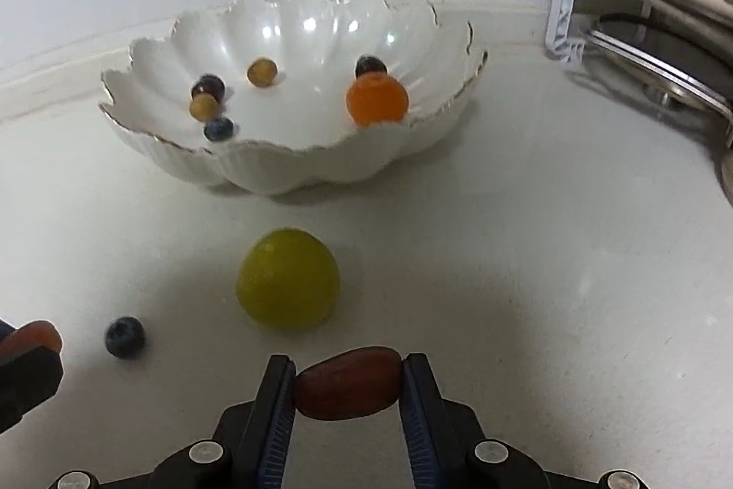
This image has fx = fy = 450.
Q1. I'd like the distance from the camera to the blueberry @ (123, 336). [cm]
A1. 20.5 cm.

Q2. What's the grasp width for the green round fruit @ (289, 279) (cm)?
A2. Looks like 4.6 cm.

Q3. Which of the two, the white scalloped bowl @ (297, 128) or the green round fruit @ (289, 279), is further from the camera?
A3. My answer is the white scalloped bowl.

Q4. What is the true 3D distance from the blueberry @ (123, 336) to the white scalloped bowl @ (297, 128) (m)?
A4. My estimate is 0.202 m.

